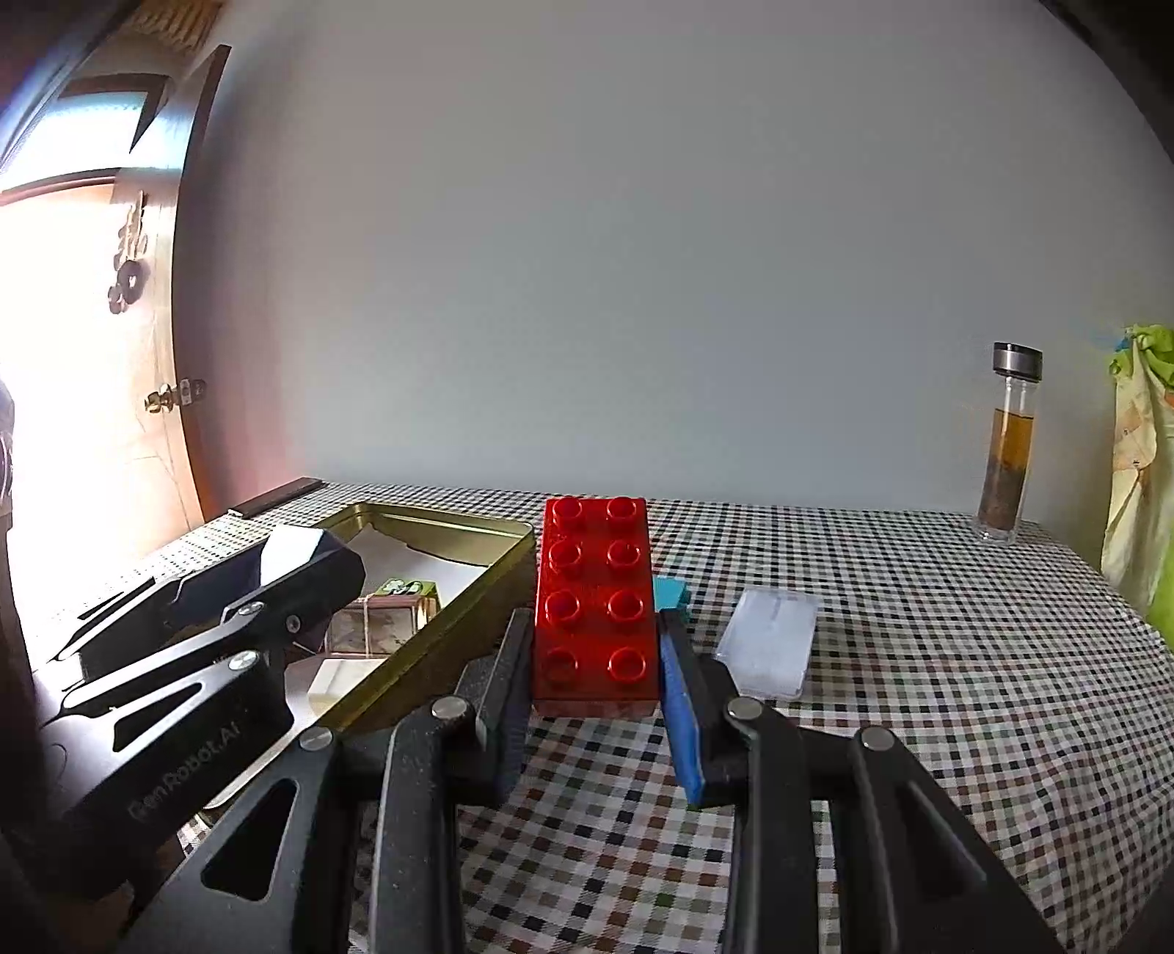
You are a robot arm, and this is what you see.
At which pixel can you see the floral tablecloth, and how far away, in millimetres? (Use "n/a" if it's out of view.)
n/a
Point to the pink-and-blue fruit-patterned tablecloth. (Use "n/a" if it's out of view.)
n/a
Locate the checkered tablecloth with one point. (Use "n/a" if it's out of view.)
(918,661)
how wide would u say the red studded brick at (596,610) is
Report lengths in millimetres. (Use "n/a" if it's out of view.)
30mm
